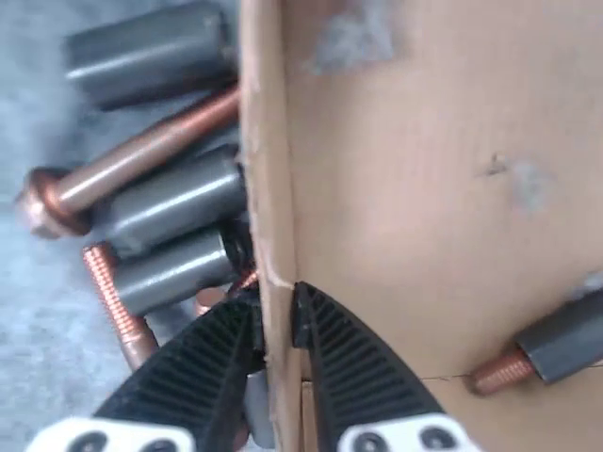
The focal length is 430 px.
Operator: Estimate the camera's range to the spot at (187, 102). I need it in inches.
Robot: I'd estimate 5.1in.
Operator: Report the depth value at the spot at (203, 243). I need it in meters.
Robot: Close to 0.135m.
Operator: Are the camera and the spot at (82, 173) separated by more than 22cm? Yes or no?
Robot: No.
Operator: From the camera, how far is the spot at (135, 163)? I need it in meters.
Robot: Roughly 0.128m.
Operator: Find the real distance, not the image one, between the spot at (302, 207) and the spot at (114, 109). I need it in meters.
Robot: Approximately 0.066m.
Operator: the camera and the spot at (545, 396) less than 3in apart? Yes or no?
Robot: No.
